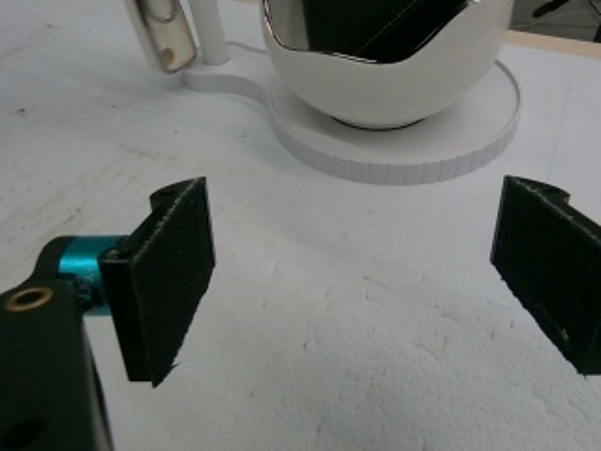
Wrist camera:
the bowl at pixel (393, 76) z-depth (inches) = 7.3
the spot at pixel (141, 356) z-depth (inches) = 3.2
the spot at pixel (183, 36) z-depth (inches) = 11.8
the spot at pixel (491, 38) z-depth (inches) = 7.4
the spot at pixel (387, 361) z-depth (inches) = 6.3
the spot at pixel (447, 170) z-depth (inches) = 8.9
